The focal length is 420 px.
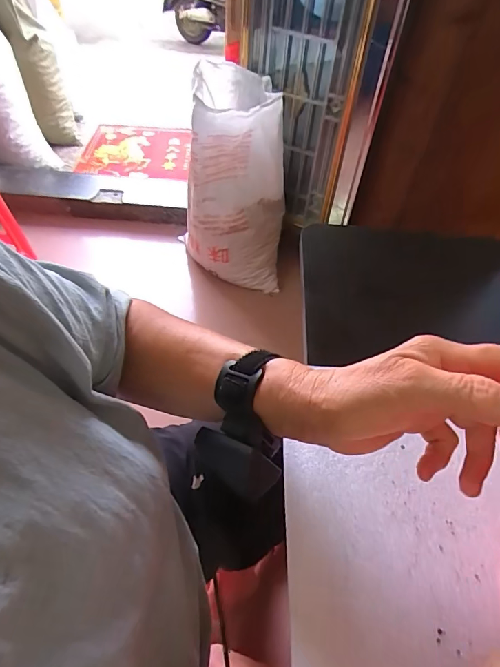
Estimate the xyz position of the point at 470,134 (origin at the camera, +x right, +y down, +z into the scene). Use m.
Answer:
(0.722, -0.652, 1.359)

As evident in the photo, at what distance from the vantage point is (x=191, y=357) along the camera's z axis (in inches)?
12.93

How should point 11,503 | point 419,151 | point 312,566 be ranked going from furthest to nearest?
point 419,151, point 312,566, point 11,503

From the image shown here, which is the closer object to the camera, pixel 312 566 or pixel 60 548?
pixel 60 548

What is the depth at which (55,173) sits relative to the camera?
5.686 ft

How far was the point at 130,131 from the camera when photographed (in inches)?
84.11

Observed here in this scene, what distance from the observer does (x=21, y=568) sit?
0.632ft

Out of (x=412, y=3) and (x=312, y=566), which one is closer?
(x=312, y=566)

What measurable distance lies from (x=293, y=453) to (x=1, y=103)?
5.938 feet

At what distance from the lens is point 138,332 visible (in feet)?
1.146

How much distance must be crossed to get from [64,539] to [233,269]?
4.233 ft

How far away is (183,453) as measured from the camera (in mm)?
534

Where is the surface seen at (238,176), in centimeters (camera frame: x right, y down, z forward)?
(-3.4, -46.2, 122.6)

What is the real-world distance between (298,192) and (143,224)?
68.0 centimetres

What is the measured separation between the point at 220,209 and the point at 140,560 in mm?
1136

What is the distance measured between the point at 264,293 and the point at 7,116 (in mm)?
1192

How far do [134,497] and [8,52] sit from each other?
1.962 meters

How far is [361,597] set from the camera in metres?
0.281

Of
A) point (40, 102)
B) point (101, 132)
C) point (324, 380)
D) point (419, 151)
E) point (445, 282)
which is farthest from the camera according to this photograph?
point (101, 132)

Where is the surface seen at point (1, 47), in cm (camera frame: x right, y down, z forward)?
(-92.5, -106.3, 154.4)

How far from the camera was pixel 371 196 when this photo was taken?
62.86 inches

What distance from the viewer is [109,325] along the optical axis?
328 millimetres
